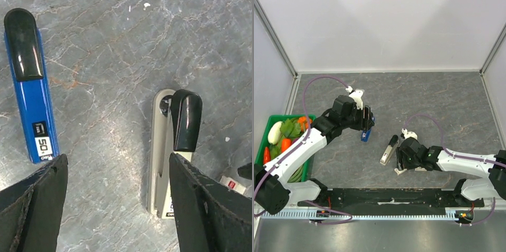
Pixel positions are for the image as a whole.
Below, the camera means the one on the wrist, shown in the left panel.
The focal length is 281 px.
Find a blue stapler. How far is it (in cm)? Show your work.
Pixel: (31, 87)
Endpoints: (14, 87), (47, 82)
Apparent size = sqrt((47 - 14)**2 + (87 - 82)**2) = 33 px
Actual size ~ 3.0 cm
Distance = focal length * actual size / apparent size = 281 * 3.0 / 33 = 25.5 cm
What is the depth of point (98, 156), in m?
0.326
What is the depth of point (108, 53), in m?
0.330
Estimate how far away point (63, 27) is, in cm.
31.5
